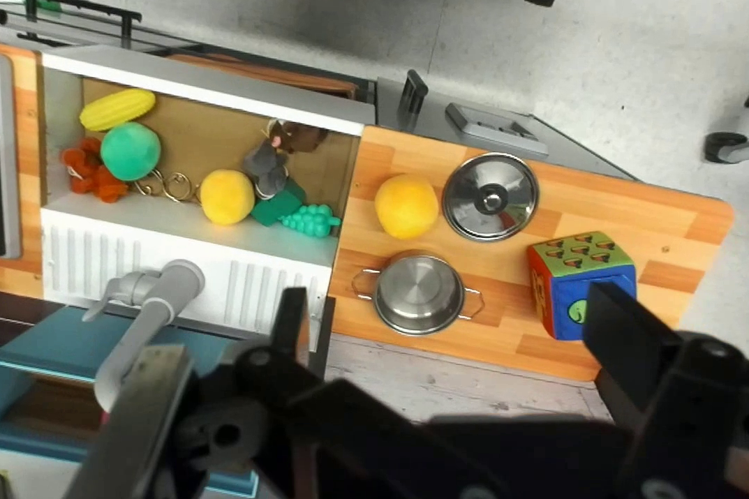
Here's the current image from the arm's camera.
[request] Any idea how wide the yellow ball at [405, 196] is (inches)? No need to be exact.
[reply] 2 in
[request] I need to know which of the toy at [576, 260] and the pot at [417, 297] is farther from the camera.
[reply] the pot
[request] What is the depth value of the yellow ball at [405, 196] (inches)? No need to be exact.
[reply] 19 in
